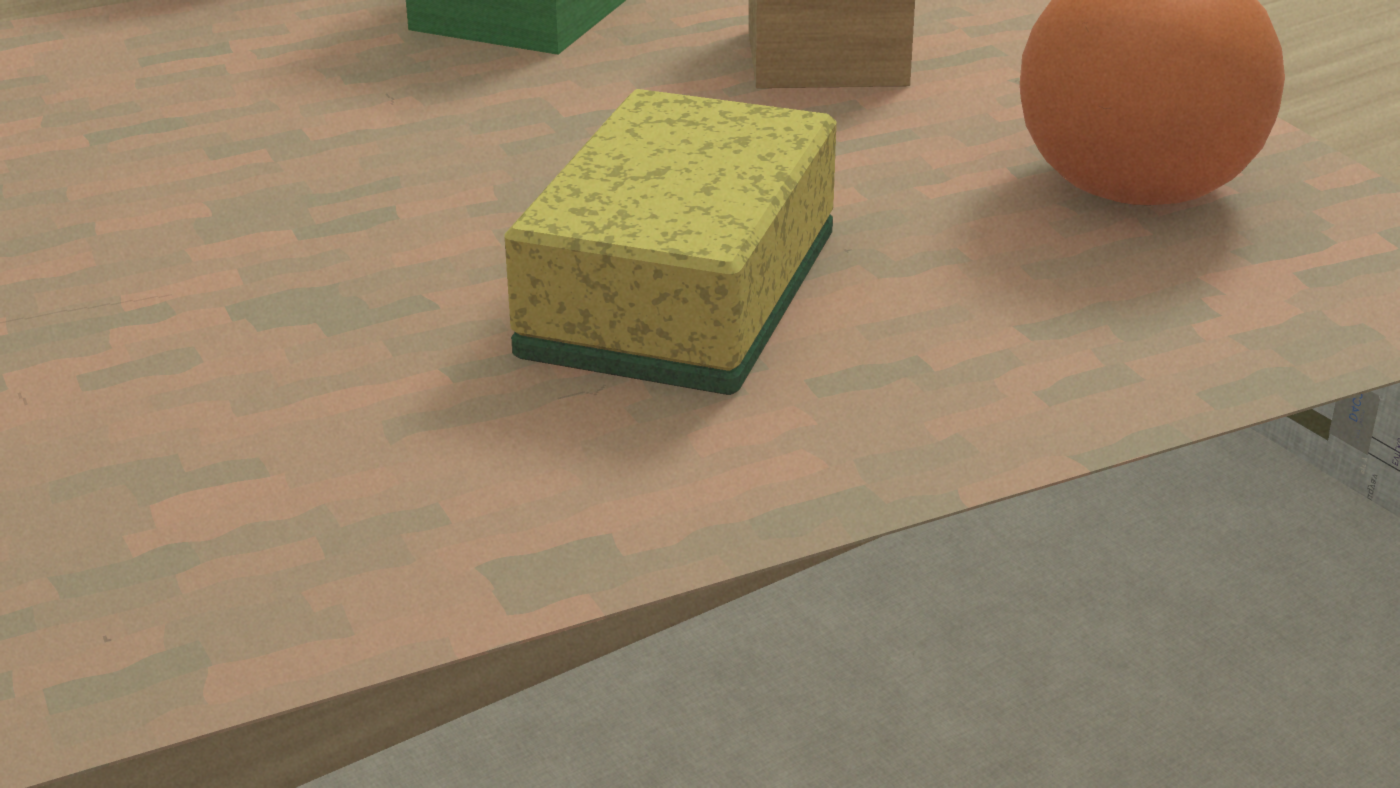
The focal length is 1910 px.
Which would the camera see as farther away: the spot at [842, 70] or the spot at [1224, 11]? Answer: spot at [842, 70]
Is the sponge at [673, 240] further back in the scene than the spot at [397, 113]? Yes or no? Answer: No.
How much distance separates the camera from the spot at [105, 566]? Report lengths in cm. Roughly is fine. Number only. Answer: 39
Is distance camera to the spot at [548, 190] smaller than 60 cm? Yes or no? Answer: Yes.
From where the camera is, is the spot at [1309, 780] the more distant one compared to the spot at [1267, 0]? Yes or no? Answer: Yes.
Not the pixel distance, the real one: how far is the spot at [105, 566] from the sponge at [673, 240]? Report lengths in cm. Roughly is fine. Number only. Answer: 14
